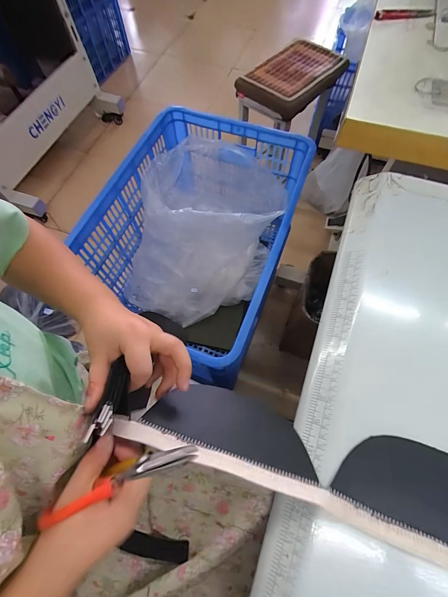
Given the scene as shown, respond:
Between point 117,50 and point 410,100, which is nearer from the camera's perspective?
point 410,100

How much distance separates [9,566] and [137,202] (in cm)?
68.5

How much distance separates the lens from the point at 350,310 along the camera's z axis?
336mm

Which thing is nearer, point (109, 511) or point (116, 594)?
point (109, 511)

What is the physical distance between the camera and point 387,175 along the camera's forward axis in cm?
40.6

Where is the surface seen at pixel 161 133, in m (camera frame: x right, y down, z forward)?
(-0.161, -0.423, 0.703)

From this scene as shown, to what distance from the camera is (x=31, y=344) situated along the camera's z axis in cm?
27.2

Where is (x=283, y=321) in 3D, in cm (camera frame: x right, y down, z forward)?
(22.9, 8.8, 105.4)

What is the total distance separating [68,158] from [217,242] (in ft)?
4.793

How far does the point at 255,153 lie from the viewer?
73.5cm

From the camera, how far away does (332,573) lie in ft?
0.777

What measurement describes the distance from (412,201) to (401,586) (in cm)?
43.2

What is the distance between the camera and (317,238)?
4.070 ft

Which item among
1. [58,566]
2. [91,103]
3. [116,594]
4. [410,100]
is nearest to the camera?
[58,566]

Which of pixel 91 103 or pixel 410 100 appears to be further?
pixel 91 103

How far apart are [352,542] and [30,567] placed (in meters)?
0.268

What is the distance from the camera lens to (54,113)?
4.115 feet

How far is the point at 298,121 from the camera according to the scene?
1.147 meters

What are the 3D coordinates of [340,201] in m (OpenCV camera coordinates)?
(0.358, -0.299, 0.847)

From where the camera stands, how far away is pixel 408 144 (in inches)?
15.99

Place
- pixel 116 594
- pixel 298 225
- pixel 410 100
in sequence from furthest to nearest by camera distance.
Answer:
pixel 298 225, pixel 410 100, pixel 116 594

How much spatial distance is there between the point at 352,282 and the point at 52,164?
76.08 inches

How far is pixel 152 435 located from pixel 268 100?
103.6cm
